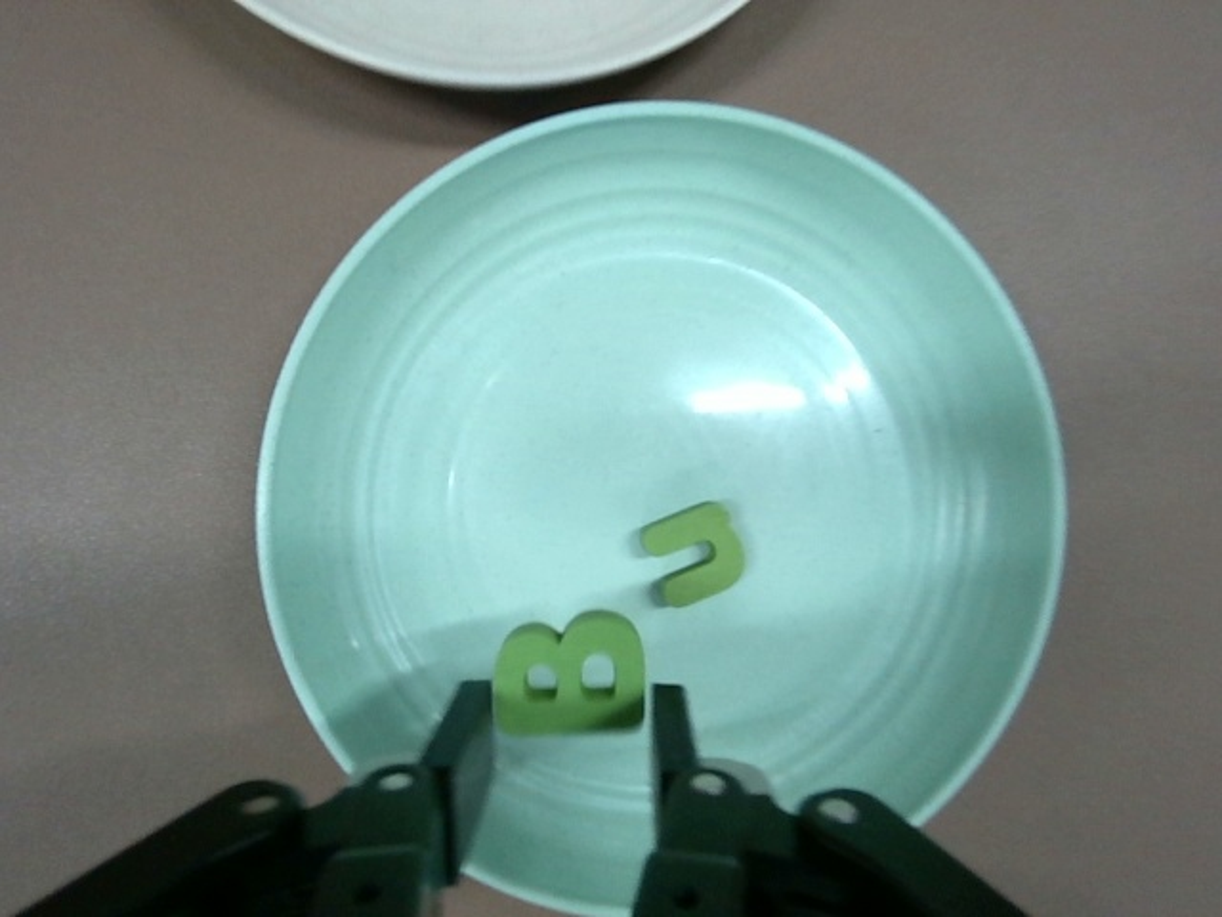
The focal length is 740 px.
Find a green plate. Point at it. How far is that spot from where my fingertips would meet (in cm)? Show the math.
Where the fingertips would meet: pixel (570, 746), depth ≈ 16.4 cm
Green plate: pixel (642, 314), depth ≈ 19.9 cm
Forward = object depth - fingertip depth = 19.9 - 16.4 = 3.5 cm
Right of the fingertips ≈ 1.7 cm
Down from the fingertips ≈ -10.3 cm
Straight-line distance = √(forward² + right² + down²) = √(3.5² + 1.7² + (-10.3)²) = 11.0 cm
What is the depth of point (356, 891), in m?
0.086
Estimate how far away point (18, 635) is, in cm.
18.8
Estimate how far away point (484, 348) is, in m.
0.193
